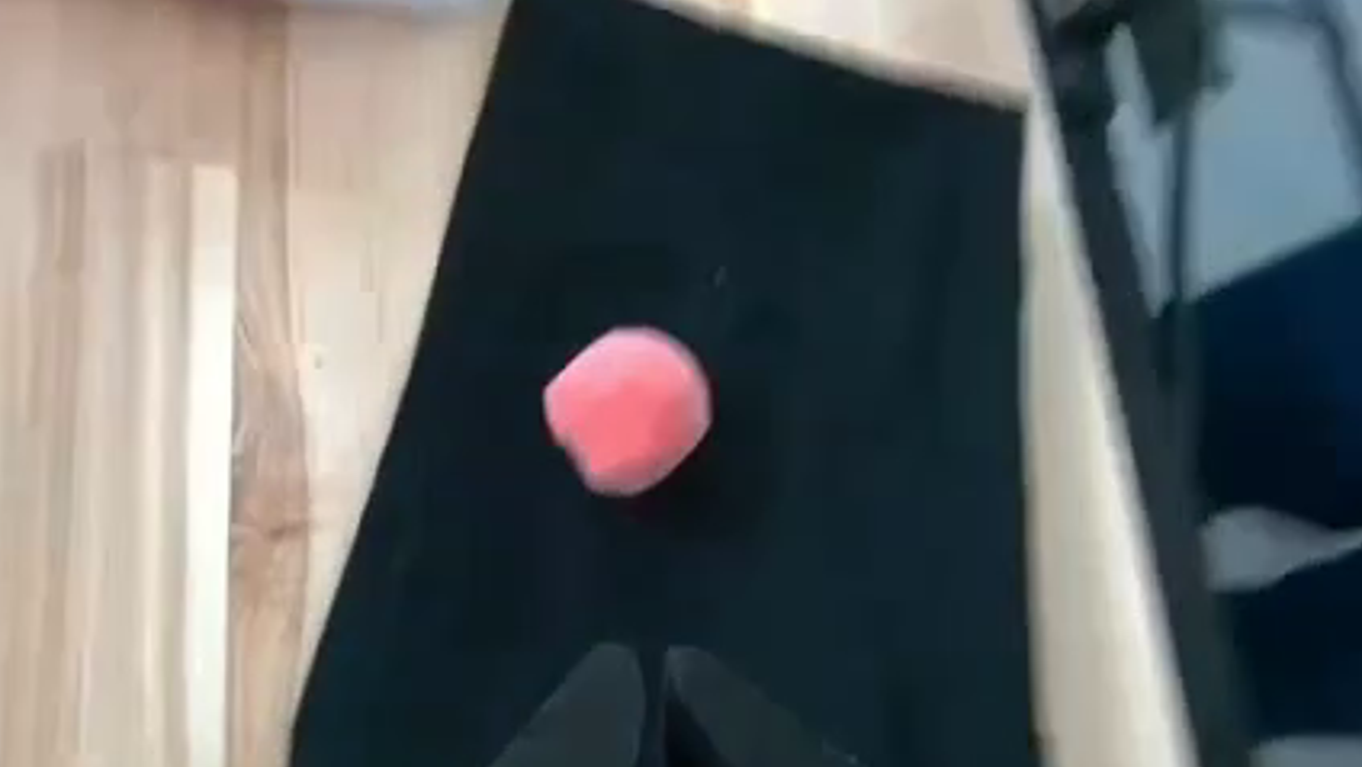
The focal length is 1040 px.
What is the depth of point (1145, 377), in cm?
28.5
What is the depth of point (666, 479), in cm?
23.0
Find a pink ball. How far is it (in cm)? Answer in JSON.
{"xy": [631, 409], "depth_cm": 20.8}
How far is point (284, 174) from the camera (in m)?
0.232
